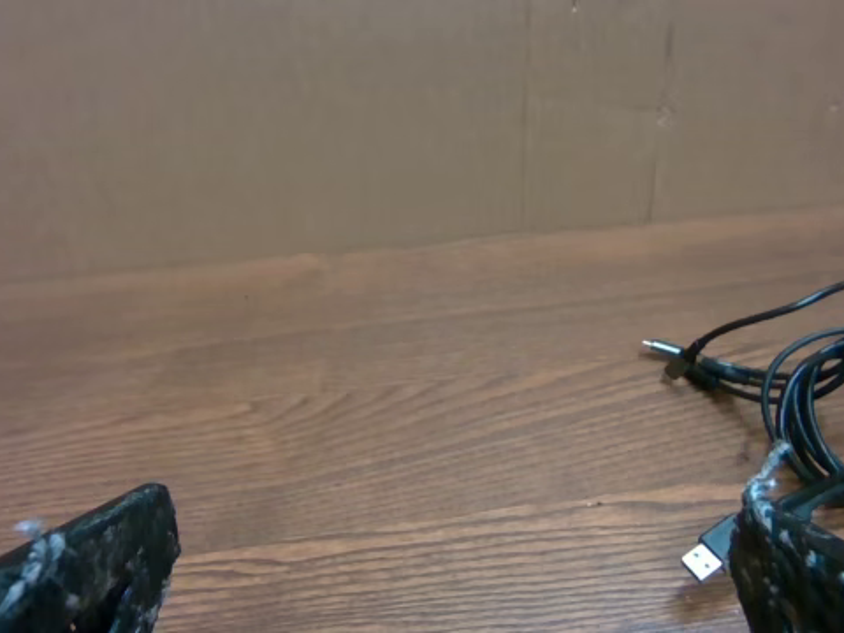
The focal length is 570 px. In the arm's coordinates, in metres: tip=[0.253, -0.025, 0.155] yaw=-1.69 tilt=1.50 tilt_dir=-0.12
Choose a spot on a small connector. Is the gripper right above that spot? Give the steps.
Small connector: at (707, 556)
Where the gripper would land: below the image
Offset right in the image ≈ 0.101 m
Offset up in the image ≈ 0.093 m
Image right, in the arm's axes = (cos(yaw), sin(yaw)) = (cos(-1.69), sin(-1.69)) = (-0.119, -0.993)
Image up, in the arm's axes = (-sin(yaw), cos(yaw)) = (0.993, -0.119)
Move = offset right × image right + offset up × image up = 0.101 × (-0.119, -0.993) + 0.093 × (0.993, -0.119) = (0.080, -0.111) m
New position = tip + move = (0.253, -0.025) + (0.080, -0.111) = (0.333, -0.136) m
Distance to move = √(0.080² + (-0.111)²) = 0.137 m
Lined up (within 0.02 m)? 0.137 ≥ 0.02, so no
